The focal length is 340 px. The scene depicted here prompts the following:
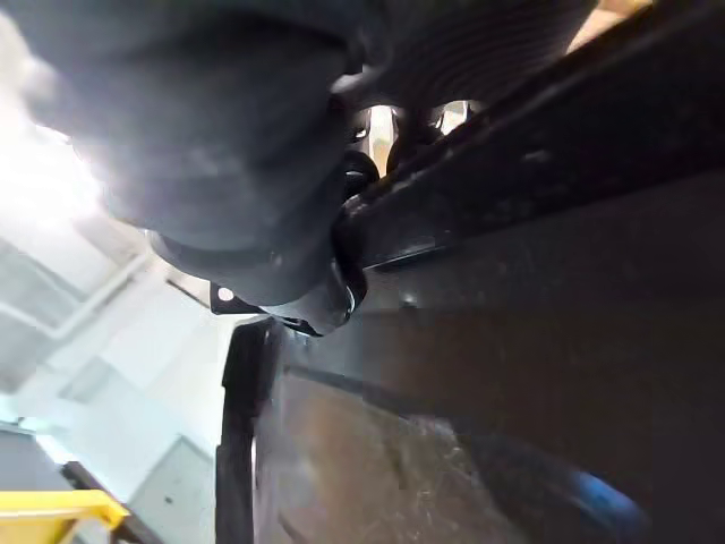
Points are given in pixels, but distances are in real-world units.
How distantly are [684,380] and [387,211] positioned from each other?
0.217 feet

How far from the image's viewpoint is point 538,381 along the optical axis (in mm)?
85

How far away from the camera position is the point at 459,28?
2.28 inches

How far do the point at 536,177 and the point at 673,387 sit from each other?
48 mm

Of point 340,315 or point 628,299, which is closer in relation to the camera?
point 628,299

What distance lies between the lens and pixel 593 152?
58 mm

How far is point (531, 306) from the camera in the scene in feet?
0.273

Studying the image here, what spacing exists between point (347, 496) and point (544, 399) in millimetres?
96

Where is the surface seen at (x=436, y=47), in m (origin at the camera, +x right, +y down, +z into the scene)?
(0.014, -0.043, 0.062)

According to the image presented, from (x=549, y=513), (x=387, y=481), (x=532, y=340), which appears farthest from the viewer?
(x=387, y=481)

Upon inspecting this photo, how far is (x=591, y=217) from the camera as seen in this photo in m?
0.066

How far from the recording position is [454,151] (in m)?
0.063

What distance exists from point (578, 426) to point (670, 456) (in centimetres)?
1.6

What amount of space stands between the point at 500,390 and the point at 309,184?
0.234ft

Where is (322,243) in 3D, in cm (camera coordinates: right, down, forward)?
(-0.8, -1.0, 7.8)

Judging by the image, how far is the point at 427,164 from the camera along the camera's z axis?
0.067m

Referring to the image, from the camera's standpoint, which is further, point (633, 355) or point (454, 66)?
point (454, 66)

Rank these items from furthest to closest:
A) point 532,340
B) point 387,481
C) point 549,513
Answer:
point 387,481
point 532,340
point 549,513

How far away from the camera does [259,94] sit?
5.0cm

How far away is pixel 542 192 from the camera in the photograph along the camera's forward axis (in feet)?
0.201

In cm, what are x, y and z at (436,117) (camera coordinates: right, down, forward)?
(1.9, -3.9, 8.1)

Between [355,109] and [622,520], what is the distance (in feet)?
0.283

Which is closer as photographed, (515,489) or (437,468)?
(515,489)
